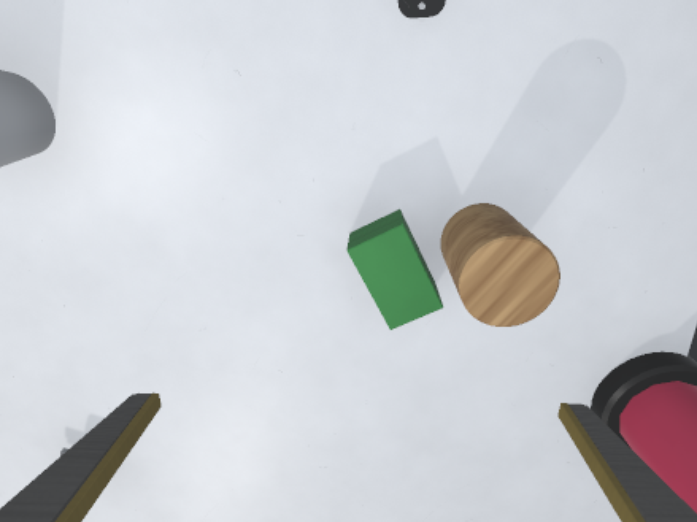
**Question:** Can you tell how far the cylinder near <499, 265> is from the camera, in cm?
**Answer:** That's 21.1cm.

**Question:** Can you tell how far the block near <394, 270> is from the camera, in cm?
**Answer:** That's 25.4cm.

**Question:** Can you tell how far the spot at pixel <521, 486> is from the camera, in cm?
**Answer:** That's 35.8cm.

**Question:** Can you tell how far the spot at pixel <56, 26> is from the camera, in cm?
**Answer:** That's 25.4cm.

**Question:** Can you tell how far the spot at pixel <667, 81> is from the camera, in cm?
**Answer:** That's 24.0cm.

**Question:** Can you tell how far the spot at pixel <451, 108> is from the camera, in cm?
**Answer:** That's 25.4cm.

